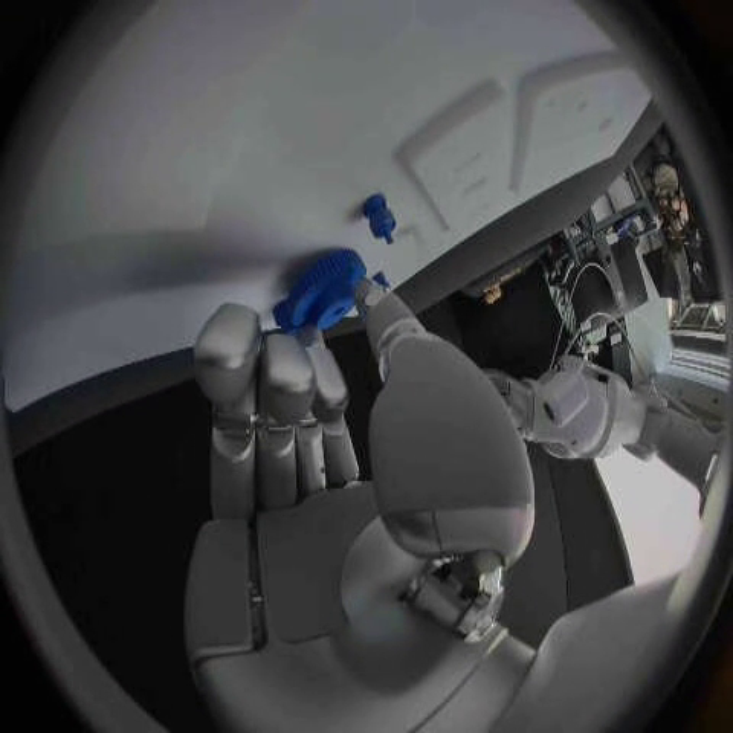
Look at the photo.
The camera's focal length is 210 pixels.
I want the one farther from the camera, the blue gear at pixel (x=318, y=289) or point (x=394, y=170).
It would be the blue gear at pixel (x=318, y=289).
